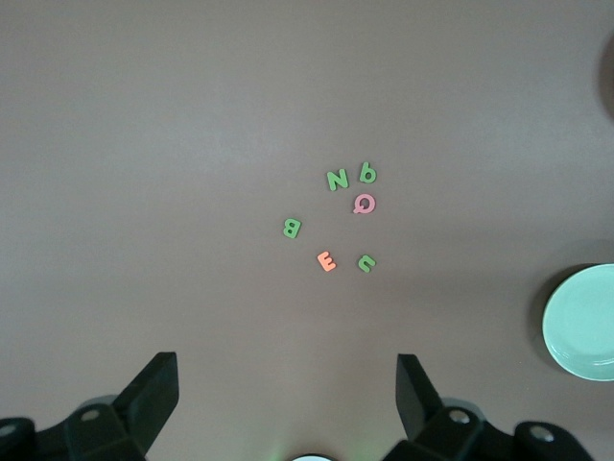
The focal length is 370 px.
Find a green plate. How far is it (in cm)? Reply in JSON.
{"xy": [578, 316], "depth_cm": 62.2}
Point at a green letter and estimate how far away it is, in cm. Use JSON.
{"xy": [336, 180], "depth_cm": 62.5}
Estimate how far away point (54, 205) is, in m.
0.68
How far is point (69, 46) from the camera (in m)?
0.63
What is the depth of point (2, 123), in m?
0.66
